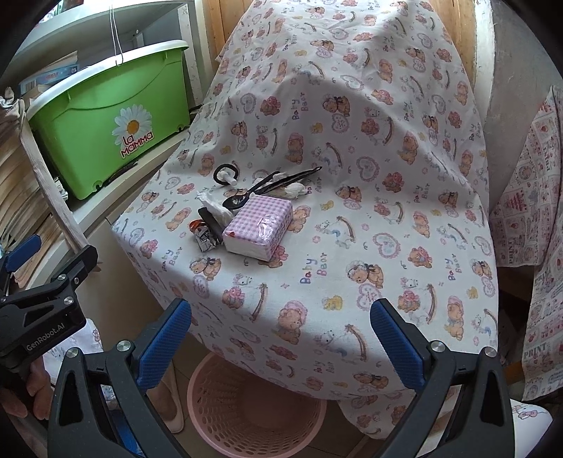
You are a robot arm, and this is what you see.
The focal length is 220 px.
In terms of distance to the camera, which is greater: the spot at (314,351) or the spot at (428,134)? the spot at (428,134)
Give the 3D distance separating the spot at (312,353) and the spot at (241,127). [inches] ~13.2 inches
Between the spot at (350,156) and the spot at (312,353), which is further from where the shot was taken? the spot at (350,156)
Report the depth value at the spot at (241,127). [inches] ~12.6 inches
Is the spot at (320,339) farther from the camera than the spot at (432,180), or is it the other way around? the spot at (432,180)
Kindly provide the distance between the spot at (320,339) and the spot at (428,134). [inches] ~12.3 inches
